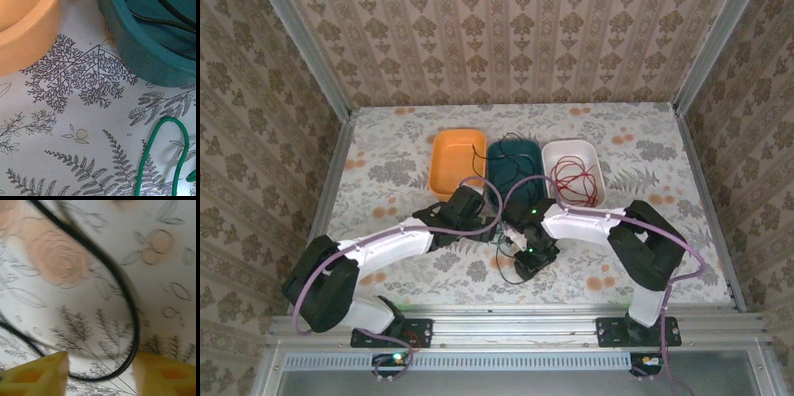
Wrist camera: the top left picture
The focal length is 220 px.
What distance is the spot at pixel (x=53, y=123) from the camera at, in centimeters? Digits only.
15.6
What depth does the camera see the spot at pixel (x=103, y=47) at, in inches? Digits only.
6.7
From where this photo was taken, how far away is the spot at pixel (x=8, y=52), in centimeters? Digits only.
10.9
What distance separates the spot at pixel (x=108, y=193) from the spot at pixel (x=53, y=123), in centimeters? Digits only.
6.1
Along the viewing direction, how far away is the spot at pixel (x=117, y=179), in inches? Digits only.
5.9
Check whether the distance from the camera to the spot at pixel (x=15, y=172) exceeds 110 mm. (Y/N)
Y.
